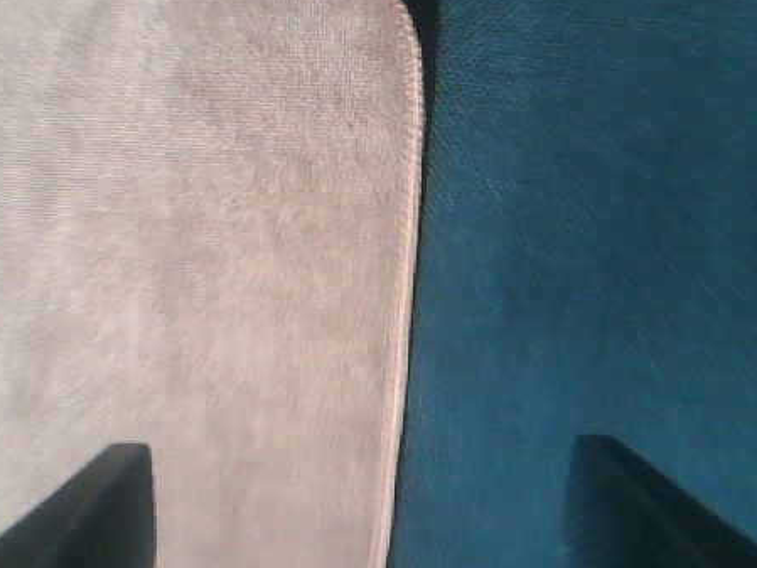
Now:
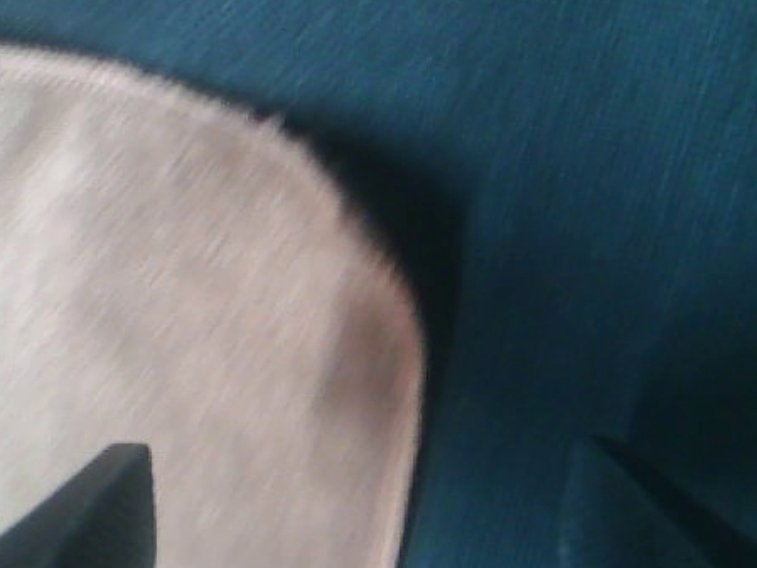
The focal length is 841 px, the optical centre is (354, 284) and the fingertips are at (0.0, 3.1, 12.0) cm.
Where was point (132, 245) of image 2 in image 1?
[209, 33]
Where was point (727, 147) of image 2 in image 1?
out of view
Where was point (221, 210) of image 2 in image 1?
out of view
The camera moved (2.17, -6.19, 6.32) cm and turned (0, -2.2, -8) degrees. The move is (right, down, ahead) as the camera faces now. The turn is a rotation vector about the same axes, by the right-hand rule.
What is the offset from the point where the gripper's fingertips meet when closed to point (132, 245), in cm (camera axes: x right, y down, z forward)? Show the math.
Same point in image 1: (209, 33)
Lens distortion: small
Without the rotation = (209, 33) rotated by (0, 2.2, 8) degrees = (278, 19)
Disparity in y = 19 - 245 = -226 px
Pixels from centre = 19 - 284 = -265 px
Depth = (focal length * move down - pixels from centre * move ahead) / disparity = (841 * (-6.19) - (-265) * 6.32) / (-226) = (-5205.79 - (-1674.8)) / (-226) = -3530.99 / (-226) = 15.6 cm
Right of the camera = (x - centre x) * depth / focal length = (132 - 354) * 15.6 / 841 = -4.1 cm
Down from the camera = (y - centre y) * depth / focal length = (245 - 284) * 15.6 / 841 = -0.7 cm
From the fingertips = (right, down, depth) - fingertips = (-4.1, -0.7, 15.6) - (0.0, 3.1, 12.0) = (-4.1, -3.8, 3.6) cm
If I closed now, would that point be between the fingertips? no
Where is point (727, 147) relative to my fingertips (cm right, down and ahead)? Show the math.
Same point in image 1: out of view, so can't triangulate
Depth by eye: about 12.1 cm
Right of the camera = (x - centre x) * depth / focal length = (727 - 354) * 12.1 / 841 = 5.4 cm
Down from the camera = (y - centre y) * depth / focal length = (147 - 284) * 12.1 / 841 = -2.0 cm
From the fingertips = (right, down, depth) - fingertips = (5.4, -2.0, 12.1) - (0.0, 3.1, 12.0) = (5.4, -5.1, 0.1) cm
If I closed now, would that point be between the fingertips? no
